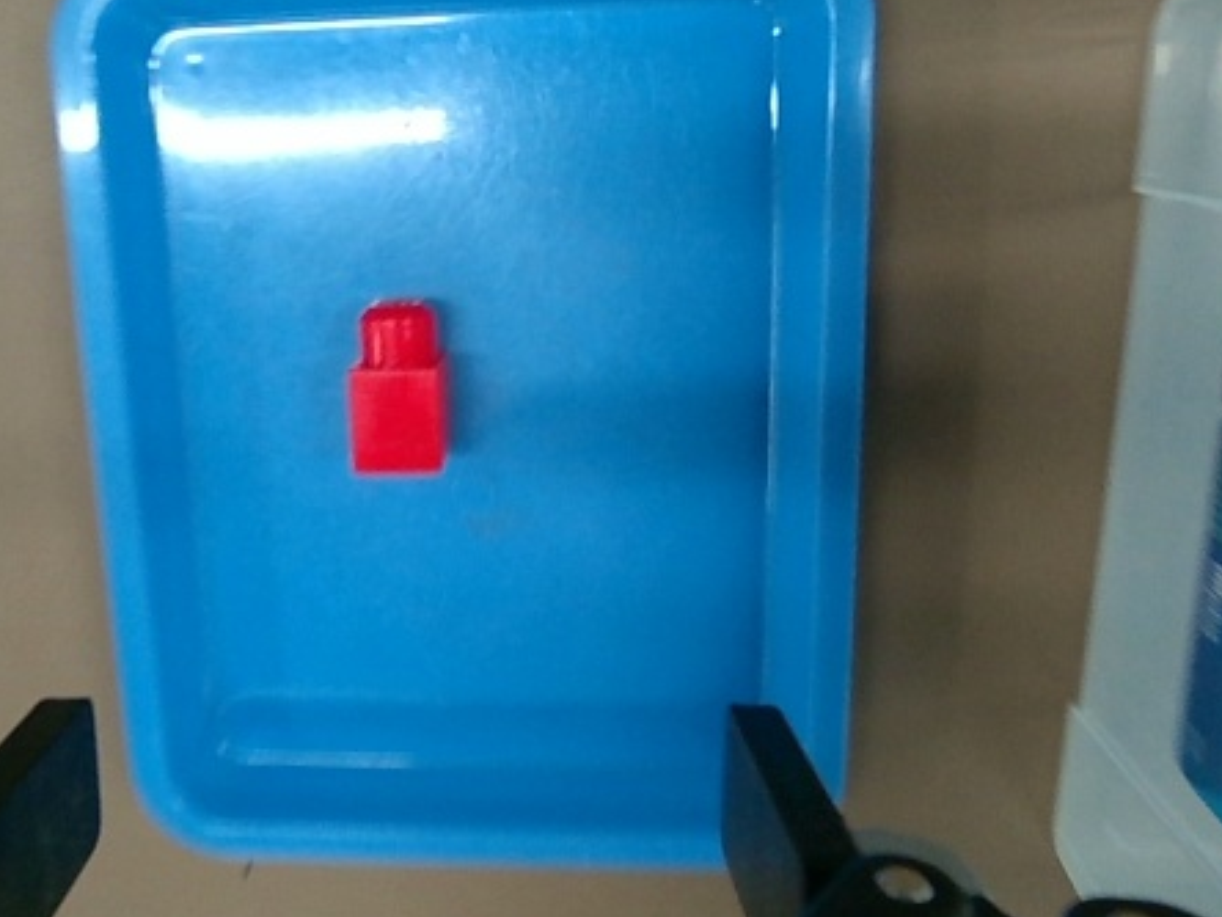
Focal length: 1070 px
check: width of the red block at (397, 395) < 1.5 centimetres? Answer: No
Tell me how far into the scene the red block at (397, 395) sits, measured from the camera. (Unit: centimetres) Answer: 35.5 centimetres
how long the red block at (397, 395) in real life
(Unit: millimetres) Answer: 59 millimetres
